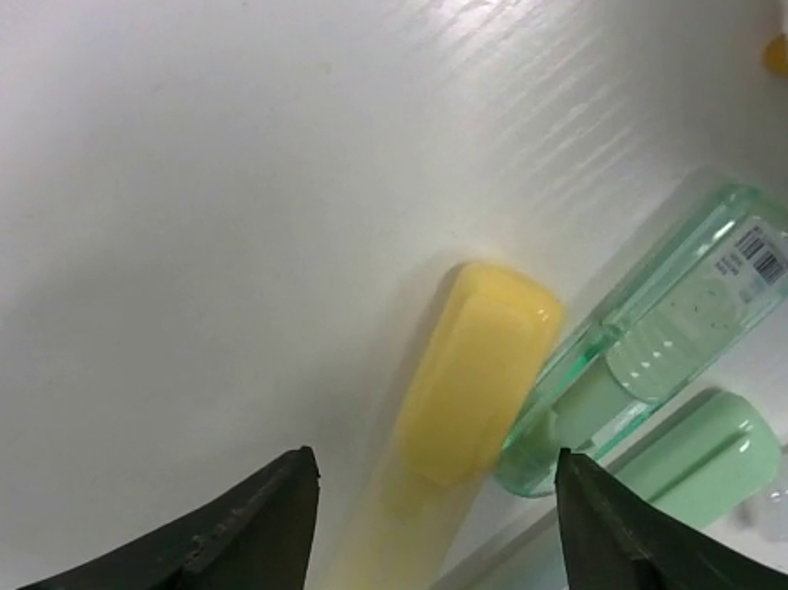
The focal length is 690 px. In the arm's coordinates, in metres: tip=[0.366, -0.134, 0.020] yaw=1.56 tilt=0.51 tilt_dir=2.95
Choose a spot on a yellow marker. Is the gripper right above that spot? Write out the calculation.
Yellow marker: at (442, 436)
Going straight down, the gripper lands at: (433, 466)
Offset right in the image ~ 0.002 m
Offset up in the image ~ 0.008 m
Image right, in the arm's axes = (cos(yaw), sin(yaw)) = (cos(1.56), sin(1.56)) = (0.011, 1.000)
Image up, in the arm's axes = (-sin(yaw), cos(yaw)) = (-1.000, 0.011)
Move = offset right * image right + offset up * image up = 0.002 * (0.011, 1.000) + 0.008 * (-1.000, 0.011) = (-0.008, 0.002) m
New position = tip + move = (0.366, -0.134) + (-0.008, 0.002) = (0.358, -0.132) m
Length of the move = sqrt((-0.008)**2 + 0.002**2) = 0.008 m
Lined up (within 0.02 m)? 0.008 < 0.02, so yes
